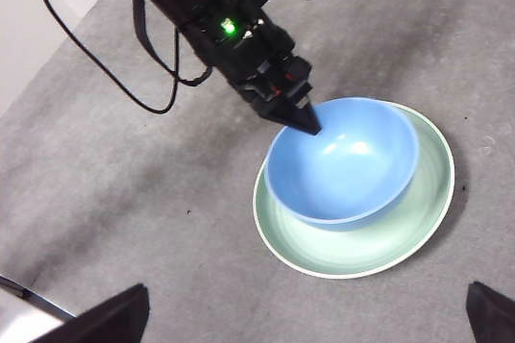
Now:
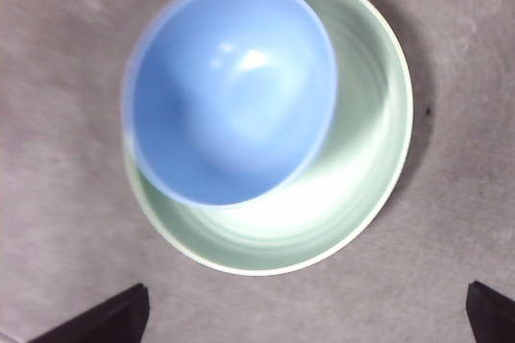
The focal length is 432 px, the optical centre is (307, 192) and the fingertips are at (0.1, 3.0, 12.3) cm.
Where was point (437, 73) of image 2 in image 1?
[470, 166]
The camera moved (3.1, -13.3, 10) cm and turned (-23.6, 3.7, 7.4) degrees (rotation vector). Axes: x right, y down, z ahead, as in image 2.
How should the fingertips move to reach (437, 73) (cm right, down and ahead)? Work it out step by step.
Same point in image 1: (470, 166)
Lens distortion: small
With the camera's turn undone = (470, 166) rotated by (23.6, -3.7, -7.4) degrees = (440, -48)
Disparity in y = -48 − 73 = -121 px
Pixels from centre = -48 − 192 = -240 px
Depth = (focal length × move down − pixels from centre × move ahead) / disparity = (432 × (-13.3) − (-240) × 10) / (-121) = (-5745.6 − (-2400)) / (-121) = -3345.6 / (-121) = 27.6 cm
Right of the camera = (x − centre x) × depth / focal length = (437 − 307) × 27.6 / 432 = 8.3 cm
Down from the camera = (y − centre y) × depth / focal length = (73 − 192) × 27.6 / 432 = -7.6 cm
From the fingertips = (right, down, depth) − fingertips = (8.3, -7.6, 27.6) − (0.1, 3.0, 12.3) = (8.2, -10.6, 15.3) cm
Between the fingers? no
